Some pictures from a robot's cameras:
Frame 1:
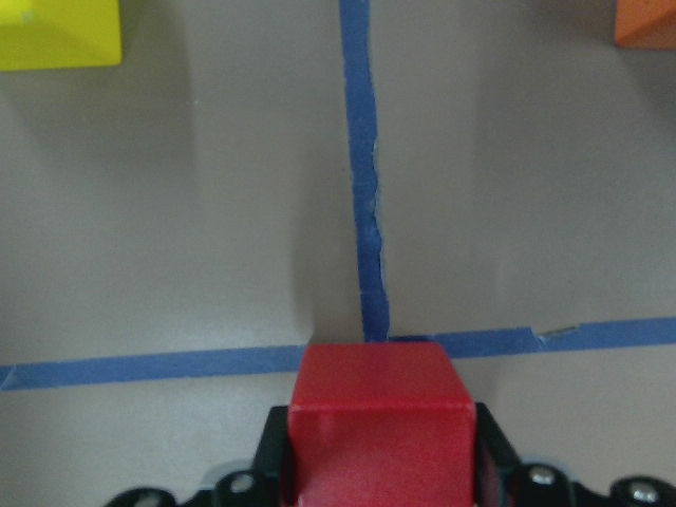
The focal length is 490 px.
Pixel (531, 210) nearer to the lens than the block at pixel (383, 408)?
No.
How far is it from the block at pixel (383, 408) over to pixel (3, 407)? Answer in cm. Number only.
15.3
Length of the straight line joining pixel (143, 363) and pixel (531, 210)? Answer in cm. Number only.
14.9
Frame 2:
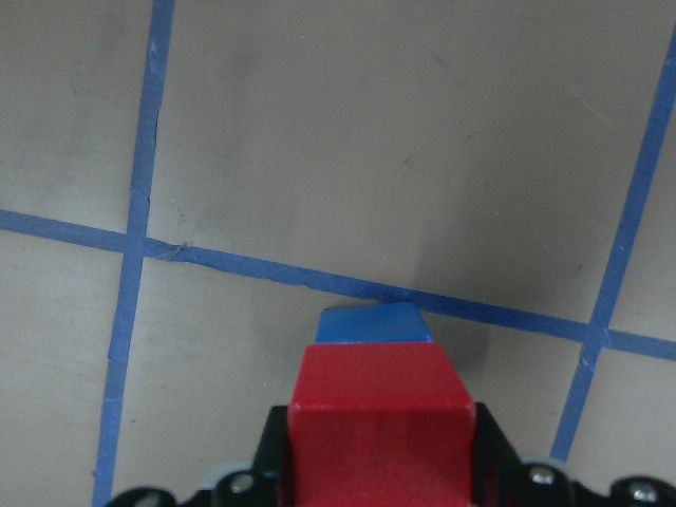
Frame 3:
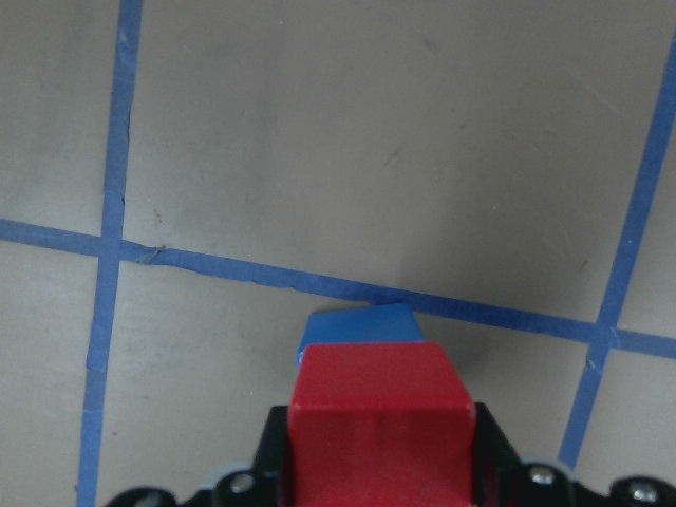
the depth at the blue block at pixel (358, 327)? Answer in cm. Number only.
20.7
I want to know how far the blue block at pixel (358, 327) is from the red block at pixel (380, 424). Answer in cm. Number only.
8.4
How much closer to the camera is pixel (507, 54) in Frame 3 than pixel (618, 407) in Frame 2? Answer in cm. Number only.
4.4
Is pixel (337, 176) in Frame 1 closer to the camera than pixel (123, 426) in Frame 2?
Yes.
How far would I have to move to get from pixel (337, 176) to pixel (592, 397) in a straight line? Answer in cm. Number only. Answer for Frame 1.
12.1
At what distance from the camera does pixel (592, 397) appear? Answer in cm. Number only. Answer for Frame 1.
17.5
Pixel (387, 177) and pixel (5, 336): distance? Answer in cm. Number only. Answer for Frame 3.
20.2
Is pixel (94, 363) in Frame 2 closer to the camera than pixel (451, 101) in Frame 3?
No.
